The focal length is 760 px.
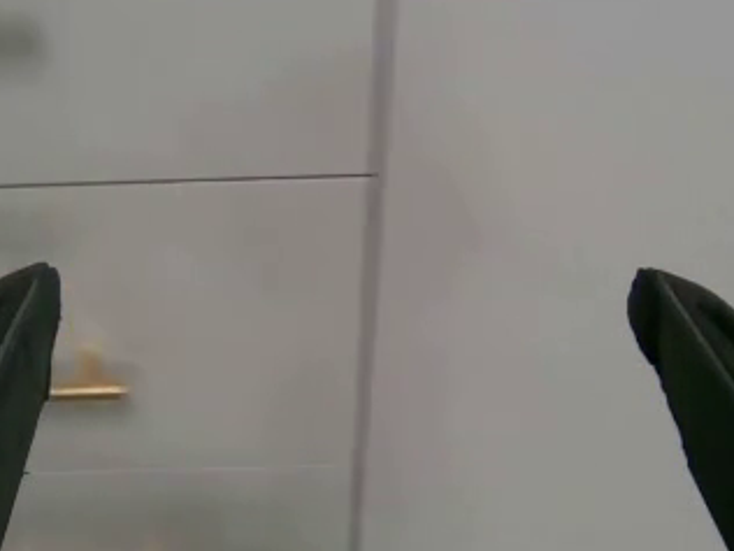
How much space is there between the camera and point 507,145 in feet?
1.113

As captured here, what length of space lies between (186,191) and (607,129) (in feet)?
0.609

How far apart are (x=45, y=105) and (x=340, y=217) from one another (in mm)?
138

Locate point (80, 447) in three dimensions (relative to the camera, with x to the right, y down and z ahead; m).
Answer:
(-0.185, 0.111, 0.467)

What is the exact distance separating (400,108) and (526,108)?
53 mm

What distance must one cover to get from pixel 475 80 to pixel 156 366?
23.3cm

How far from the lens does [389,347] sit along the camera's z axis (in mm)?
427

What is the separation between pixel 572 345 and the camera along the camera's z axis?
442 millimetres

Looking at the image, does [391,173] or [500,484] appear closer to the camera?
[391,173]

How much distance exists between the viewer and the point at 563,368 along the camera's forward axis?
45.7 centimetres

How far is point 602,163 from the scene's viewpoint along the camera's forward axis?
352 millimetres

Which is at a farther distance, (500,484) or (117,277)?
(500,484)

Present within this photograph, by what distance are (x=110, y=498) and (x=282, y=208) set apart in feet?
0.941

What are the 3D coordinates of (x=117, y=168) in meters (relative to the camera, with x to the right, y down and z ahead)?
(-0.109, -0.047, 0.324)

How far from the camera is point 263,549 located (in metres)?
0.586

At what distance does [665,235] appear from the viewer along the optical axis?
0.389m

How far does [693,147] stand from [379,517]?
0.344m

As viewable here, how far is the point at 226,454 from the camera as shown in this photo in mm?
487

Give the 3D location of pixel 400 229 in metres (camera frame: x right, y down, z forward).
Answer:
(0.015, -0.022, 0.367)

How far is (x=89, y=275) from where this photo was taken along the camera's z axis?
0.365 m
